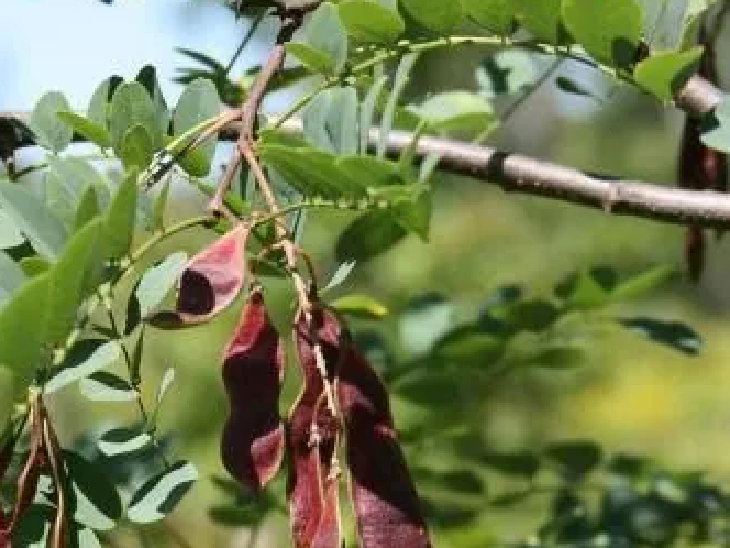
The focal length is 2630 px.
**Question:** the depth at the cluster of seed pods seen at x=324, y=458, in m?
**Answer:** 0.592 meters

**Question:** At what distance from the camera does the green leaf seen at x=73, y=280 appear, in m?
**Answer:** 0.552 meters

